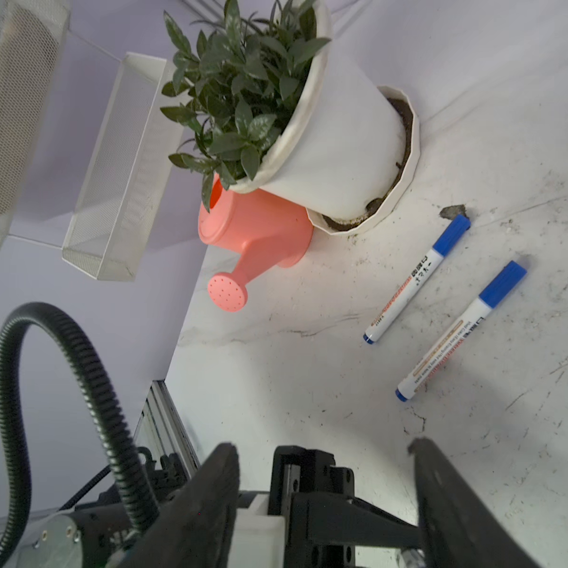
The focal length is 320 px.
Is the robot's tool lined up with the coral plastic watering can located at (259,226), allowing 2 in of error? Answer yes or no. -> no
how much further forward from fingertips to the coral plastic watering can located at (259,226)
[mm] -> around 294 mm
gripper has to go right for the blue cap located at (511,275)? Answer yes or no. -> yes
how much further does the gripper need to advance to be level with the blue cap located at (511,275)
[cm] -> around 14 cm
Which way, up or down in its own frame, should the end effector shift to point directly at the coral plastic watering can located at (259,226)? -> down
